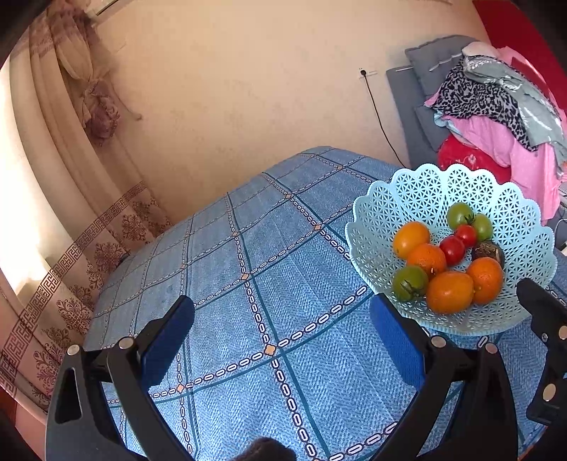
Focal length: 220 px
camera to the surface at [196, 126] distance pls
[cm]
102.9 cm
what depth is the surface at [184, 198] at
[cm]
120.2 cm
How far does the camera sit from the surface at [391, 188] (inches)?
9.0 in
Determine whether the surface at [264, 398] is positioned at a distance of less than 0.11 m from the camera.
nope
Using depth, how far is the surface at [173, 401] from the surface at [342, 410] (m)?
0.192 m
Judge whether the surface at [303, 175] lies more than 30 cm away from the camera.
yep
